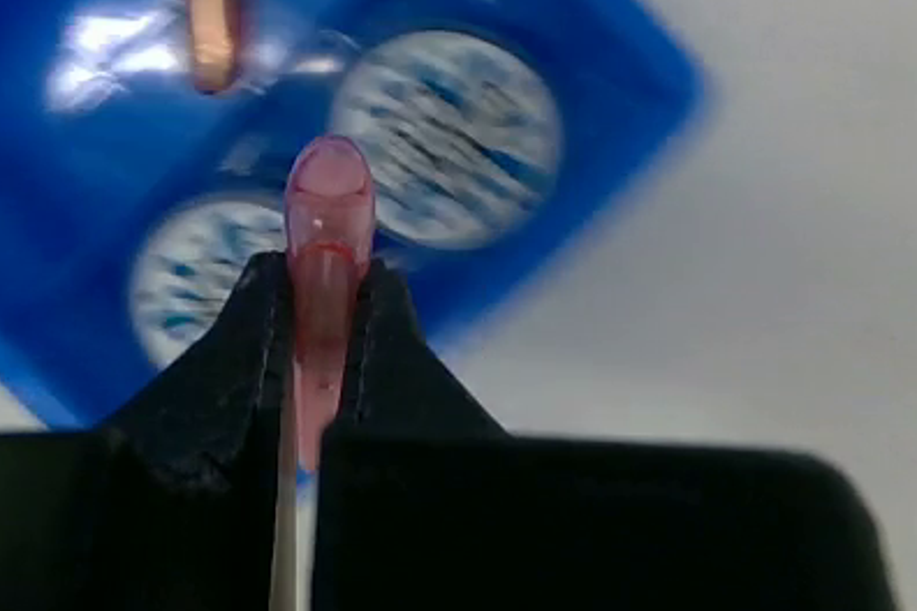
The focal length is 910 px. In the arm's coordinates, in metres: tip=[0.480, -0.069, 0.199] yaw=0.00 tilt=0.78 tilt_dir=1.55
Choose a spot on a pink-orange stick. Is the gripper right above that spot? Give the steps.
Pink-orange stick: pixel (316, 271)
Spot straight below the gripper: (349, 178)
Error right in the image ~ -0.002 m
Error up in the image ~ 0.007 m, ignoring height (the point only appears below the landing spot because of the viewpoint)
Image right, in the arm's axes = (cos(yaw), sin(yaw)) = (cos(0.00), sin(0.00)) = (1.000, 0.000)
Image up, in the arm's axes = (-sin(yaw), cos(yaw)) = (0.000, 1.000)
Move = error right * image right + error up * image up = -0.002 * (1.000, 0.000) + 0.007 * (0.000, 1.000) = (-0.002, 0.007) m
Goal = tip + move = (0.480, -0.069) + (-0.002, 0.007) = (0.478, -0.062) m
Distance to move = sqrt((-0.002)**2 + 0.007**2) = 0.007 m
Lined up (within 0.02 m)? 0.007 < 0.02, so yes
